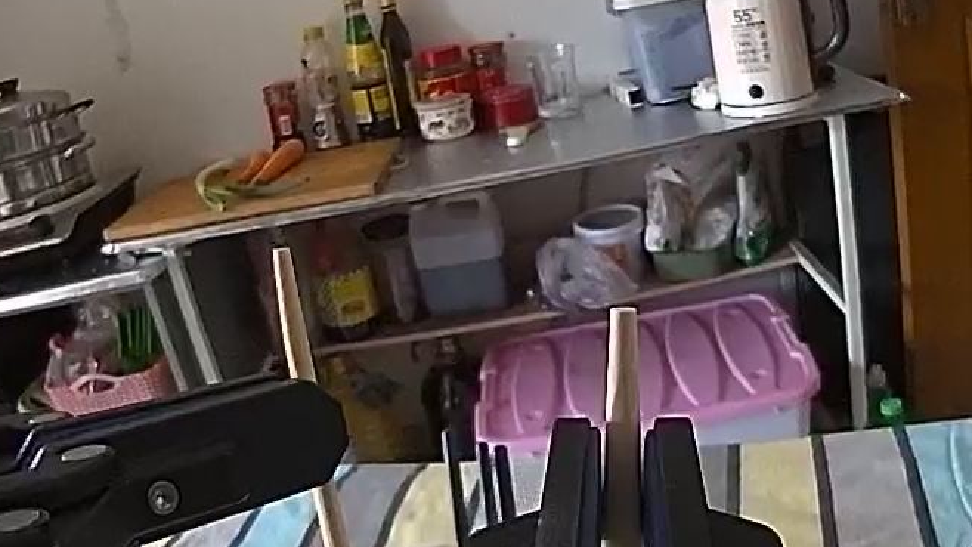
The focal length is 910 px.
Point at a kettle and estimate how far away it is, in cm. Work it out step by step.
Location: (761, 24)
Opposite edges: (710, 38), (847, 15)
Size in the image = sqrt((847 - 710)^2 + (38 - 15)^2) = 139 px
True size ≈ 20.3 cm
Depth = focal length * true size / size in the image = 910 * 20.3 / 139 = 132.9 cm
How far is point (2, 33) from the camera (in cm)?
151.6
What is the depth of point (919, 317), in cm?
150.7
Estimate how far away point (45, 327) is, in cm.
135.9
